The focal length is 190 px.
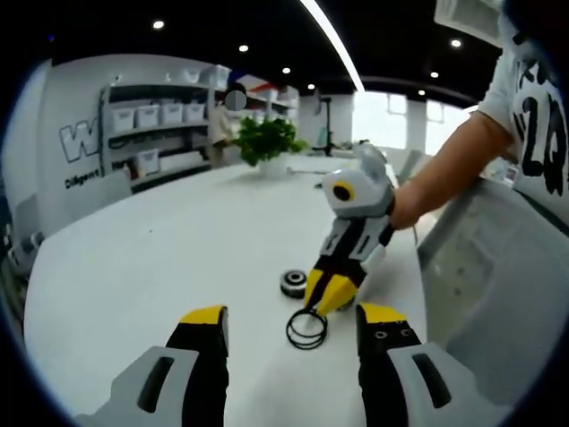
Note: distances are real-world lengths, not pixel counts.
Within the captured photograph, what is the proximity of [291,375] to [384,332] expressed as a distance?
127 millimetres

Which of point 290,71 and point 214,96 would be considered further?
point 290,71

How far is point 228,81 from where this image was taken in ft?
9.226

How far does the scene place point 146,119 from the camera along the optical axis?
1524 mm

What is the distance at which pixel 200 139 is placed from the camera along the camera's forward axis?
2.635 metres

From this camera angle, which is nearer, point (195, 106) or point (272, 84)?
point (195, 106)

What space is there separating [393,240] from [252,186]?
0.583 metres

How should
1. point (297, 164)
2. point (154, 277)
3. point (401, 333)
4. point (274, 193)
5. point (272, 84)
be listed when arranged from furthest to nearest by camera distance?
point (272, 84), point (297, 164), point (274, 193), point (154, 277), point (401, 333)

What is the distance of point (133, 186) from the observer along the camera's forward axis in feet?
6.088

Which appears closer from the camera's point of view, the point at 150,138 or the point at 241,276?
the point at 241,276

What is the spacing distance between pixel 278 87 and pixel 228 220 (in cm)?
448.6

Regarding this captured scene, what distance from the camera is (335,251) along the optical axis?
0.743 ft

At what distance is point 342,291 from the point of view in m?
0.174

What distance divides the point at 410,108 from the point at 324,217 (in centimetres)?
510.0

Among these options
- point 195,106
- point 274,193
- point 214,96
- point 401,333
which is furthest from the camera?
point 214,96

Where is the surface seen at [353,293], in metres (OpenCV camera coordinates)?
(0.071, 0.082, 0.175)

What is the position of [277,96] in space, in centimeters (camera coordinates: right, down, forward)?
(-17.3, -254.3, 359.1)

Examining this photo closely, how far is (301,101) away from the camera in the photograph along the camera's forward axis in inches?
179.49

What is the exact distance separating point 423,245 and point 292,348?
0.325 m

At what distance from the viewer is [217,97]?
2.377 meters

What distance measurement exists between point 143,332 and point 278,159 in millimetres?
835

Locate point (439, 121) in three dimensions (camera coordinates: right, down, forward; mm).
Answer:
(3886, -2409, 3236)

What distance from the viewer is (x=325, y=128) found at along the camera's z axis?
2050 mm
